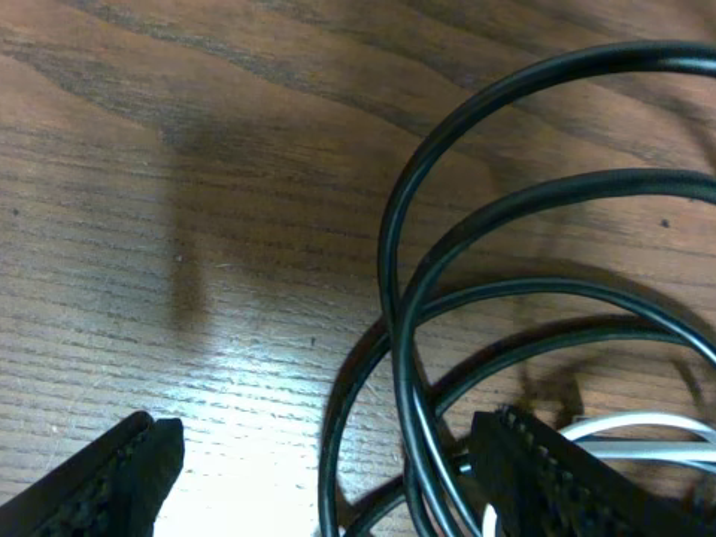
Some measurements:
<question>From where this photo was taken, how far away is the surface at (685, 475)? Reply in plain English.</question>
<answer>The camera is separated from the surface at (685, 475) by 146 mm.</answer>
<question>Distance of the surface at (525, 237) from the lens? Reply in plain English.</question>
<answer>Seen from the camera, the surface at (525, 237) lies at a depth of 126 mm.</answer>
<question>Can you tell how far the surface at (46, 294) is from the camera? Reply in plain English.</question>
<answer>Relative to the camera, the surface at (46, 294) sits at a depth of 109 mm.</answer>
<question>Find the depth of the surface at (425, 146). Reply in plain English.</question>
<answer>Relative to the camera, the surface at (425, 146) sits at a depth of 117 mm.</answer>
